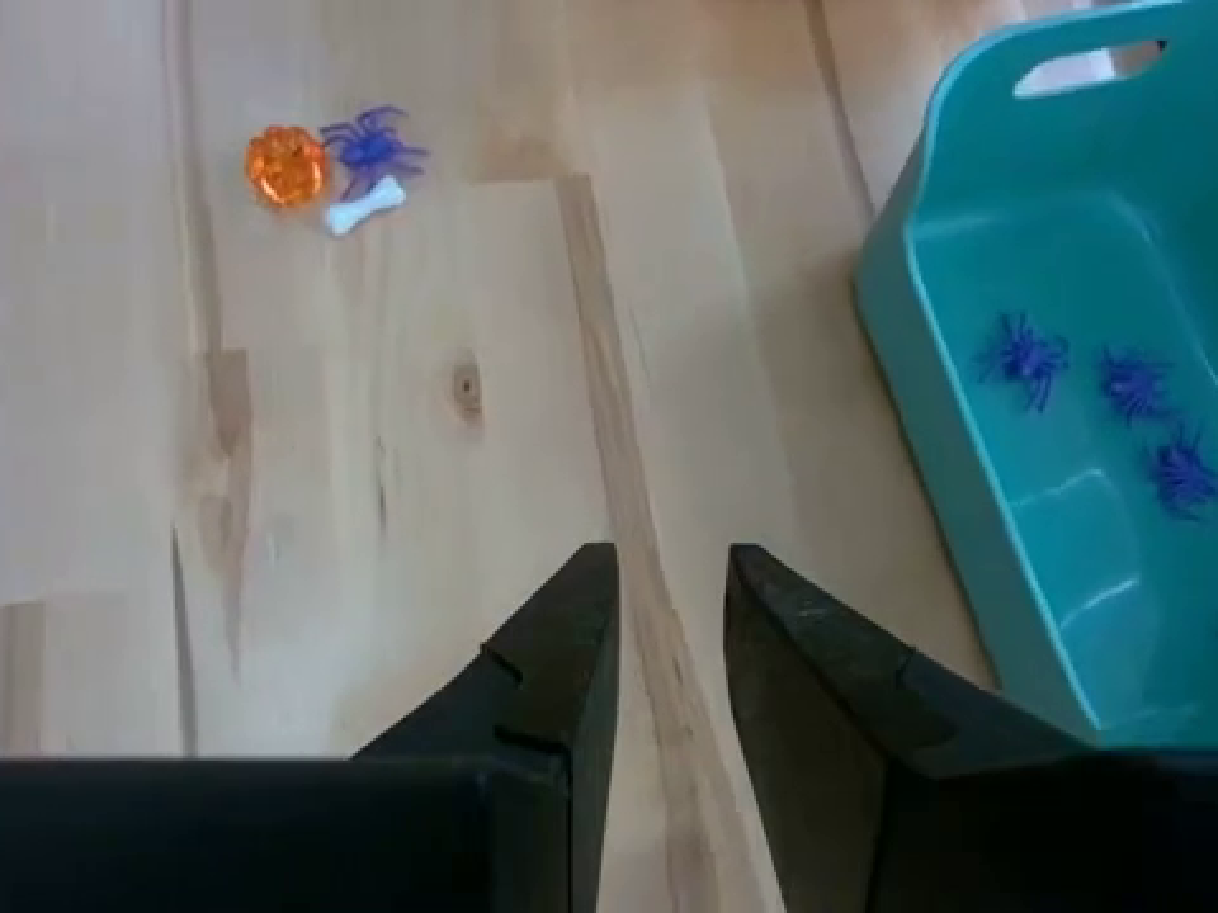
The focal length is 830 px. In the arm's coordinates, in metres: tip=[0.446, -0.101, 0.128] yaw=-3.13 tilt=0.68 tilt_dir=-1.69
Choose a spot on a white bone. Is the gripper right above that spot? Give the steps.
White bone: at (346, 214)
Going straight down, the gripper lands at: (598, 654)
Gap right in the picture ~ -0.078 m
Gap up in the picture ~ 0.127 m
Picture right, in the arm's axes = (cos(yaw), sin(yaw)) = (cos(-3.13), sin(-3.13)) = (-1.000, -0.012)
Picture up, in the arm's axes = (-sin(yaw), cos(yaw)) = (0.012, -1.000)
Move = gap right * picture right + gap up * picture up = -0.078 * (-1.000, -0.012) + 0.127 * (0.012, -1.000) = (0.080, -0.126) m
Goal = tip + move = (0.446, -0.101) + (0.080, -0.126) = (0.526, -0.227) m
Length of the move = sqrt(0.080**2 + (-0.126)**2) = 0.149 m
Lined up (within 0.02 m)? 0.149 >= 0.02, so no
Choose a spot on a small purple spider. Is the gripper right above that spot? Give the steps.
Small purple spider: at (374, 153)
Going straight down, the gripper lands at: (598, 654)
Gap right in the picture ~ -0.071 m
Gap up in the picture ~ 0.150 m
Picture right, in the arm's axes = (cos(yaw), sin(yaw)) = (cos(-3.13), sin(-3.13)) = (-1.000, -0.012)
Picture up, in the arm's axes = (-sin(yaw), cos(yaw)) = (0.012, -1.000)
Move = gap right * picture right + gap up * picture up = -0.071 * (-1.000, -0.012) + 0.150 * (0.012, -1.000) = (0.073, -0.149) m
Goal = tip + move = (0.446, -0.101) + (0.073, -0.149) = (0.519, -0.250) m
Length of the move = sqrt(0.073**2 + (-0.149)**2) = 0.166 m
Lined up (within 0.02 m)? 0.166 >= 0.02, so no
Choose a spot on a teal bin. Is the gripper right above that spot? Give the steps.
Teal bin: at (1163, 216)
Going straight down, the gripper lands at: (598, 654)
Gap right in the picture ~ 0.192 m
Gap up in the picture ~ 0.146 m
Picture right, in the arm's axes = (cos(yaw), sin(yaw)) = (cos(-3.13), sin(-3.13)) = (-1.000, -0.012)
Picture up, in the arm's axes = (-sin(yaw), cos(yaw)) = (0.012, -1.000)
Move = gap right * picture right + gap up * picture up = 0.192 * (-1.000, -0.012) + 0.146 * (0.012, -1.000) = (-0.190, -0.148) m
Goal = tip + move = (0.446, -0.101) + (-0.190, -0.148) = (0.256, -0.249) m
Length of the move = sqrt((-0.190)**2 + (-0.148)**2) = 0.241 m
Lined up (within 0.02 m)? 0.241 >= 0.02, so no
